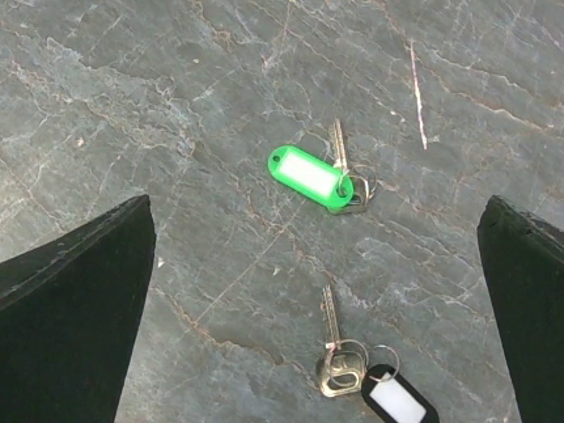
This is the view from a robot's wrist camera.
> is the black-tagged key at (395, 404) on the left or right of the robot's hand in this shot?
Right
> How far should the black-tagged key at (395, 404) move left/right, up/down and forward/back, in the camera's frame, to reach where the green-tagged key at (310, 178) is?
Left by 4.2 cm, up by 11.0 cm, forward by 1.9 cm
